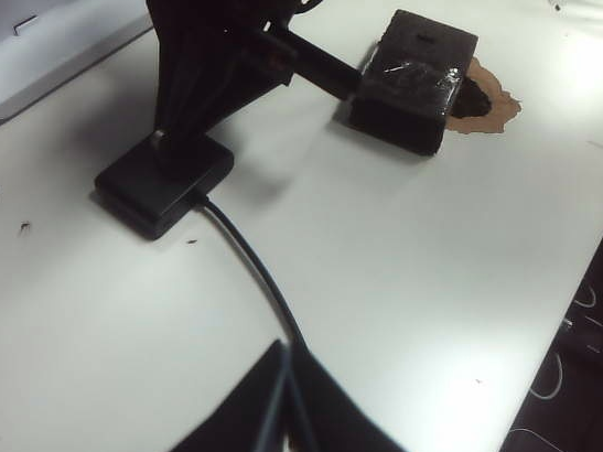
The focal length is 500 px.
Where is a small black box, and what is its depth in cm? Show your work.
Position in the image: (415, 74)
Edges: (368, 65), (455, 97)
Size in the image = sqrt((455 - 368)^2 + (97 - 65)^2) = 93 px
True size: about 6.4 cm
Depth = focal length * true size / size in the image = 500 * 6.4 / 93 = 34.4 cm
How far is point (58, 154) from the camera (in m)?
0.339
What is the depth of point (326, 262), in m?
0.309
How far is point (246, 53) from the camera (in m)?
0.261
